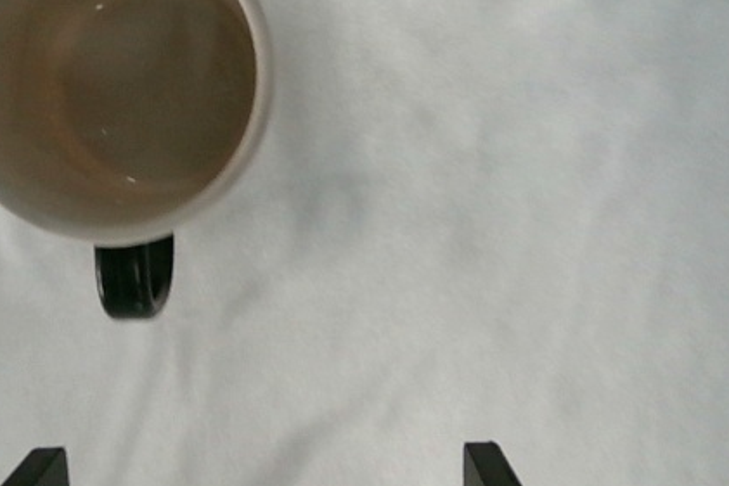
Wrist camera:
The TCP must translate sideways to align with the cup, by 7.2 cm to the left.
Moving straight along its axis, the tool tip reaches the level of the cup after 11.3 cm.
